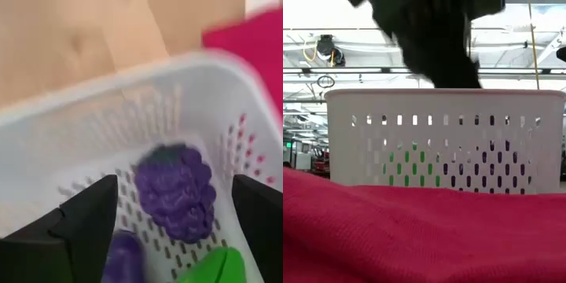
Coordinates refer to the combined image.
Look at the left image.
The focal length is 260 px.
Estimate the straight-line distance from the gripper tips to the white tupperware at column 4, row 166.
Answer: 9.7cm.
